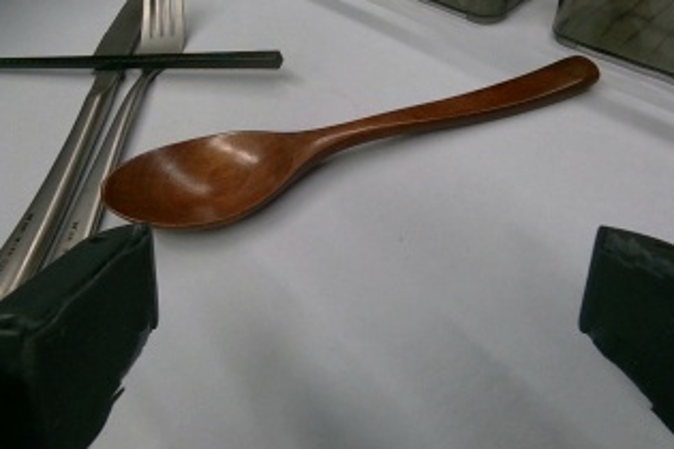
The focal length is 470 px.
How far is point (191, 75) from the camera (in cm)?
21.8
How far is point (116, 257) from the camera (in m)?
0.069
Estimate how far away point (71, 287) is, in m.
0.060
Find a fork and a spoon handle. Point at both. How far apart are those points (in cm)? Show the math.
Fork: at (161, 18), depth ≈ 25.0 cm
Spoon handle: at (568, 75), depth ≈ 17.0 cm
Gap in the image plane ≈ 18.4 cm
Depth gap = 25.0 - 17.0 = 8.0 cm
Total distance = sqrt(gap in the image plane^2 + depth gap^2) = sqrt(18.4^2 + 8.0^2) = 20.1 cm
